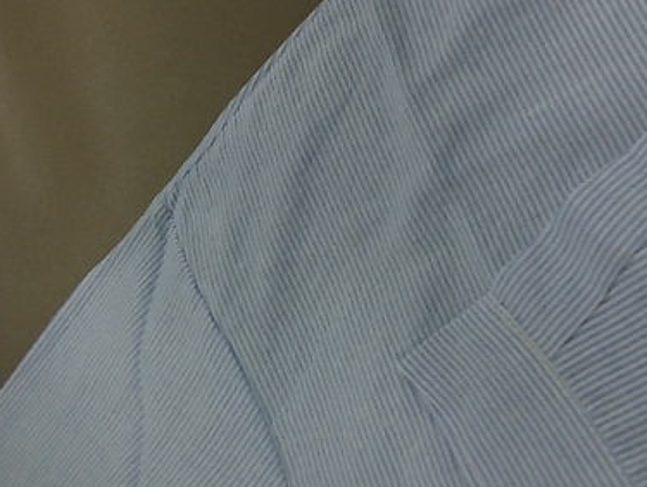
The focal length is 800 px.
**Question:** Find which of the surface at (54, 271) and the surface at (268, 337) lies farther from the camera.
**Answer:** surface at (54, 271)

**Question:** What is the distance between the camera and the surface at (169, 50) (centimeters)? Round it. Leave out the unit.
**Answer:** 37

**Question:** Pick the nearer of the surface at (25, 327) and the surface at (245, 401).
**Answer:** surface at (245, 401)

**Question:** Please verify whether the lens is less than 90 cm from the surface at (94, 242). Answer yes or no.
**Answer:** Yes

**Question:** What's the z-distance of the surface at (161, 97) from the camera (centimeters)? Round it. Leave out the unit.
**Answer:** 37

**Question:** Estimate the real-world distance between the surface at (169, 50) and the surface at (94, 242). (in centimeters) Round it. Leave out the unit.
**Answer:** 10

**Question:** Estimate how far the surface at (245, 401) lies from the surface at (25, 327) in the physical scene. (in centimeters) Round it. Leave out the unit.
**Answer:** 14

